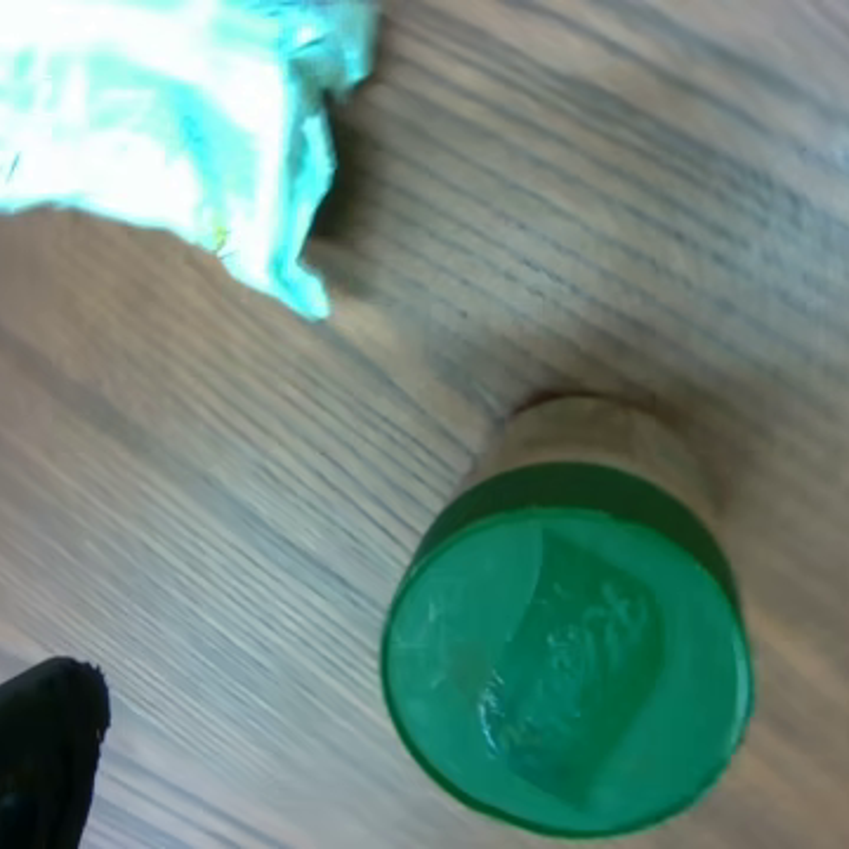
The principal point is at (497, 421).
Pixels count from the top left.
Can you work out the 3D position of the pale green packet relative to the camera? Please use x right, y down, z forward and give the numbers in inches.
(-3.2, -2.8, 6.8)
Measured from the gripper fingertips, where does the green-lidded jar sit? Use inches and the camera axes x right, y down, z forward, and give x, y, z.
(0.5, 0.4, 1.4)
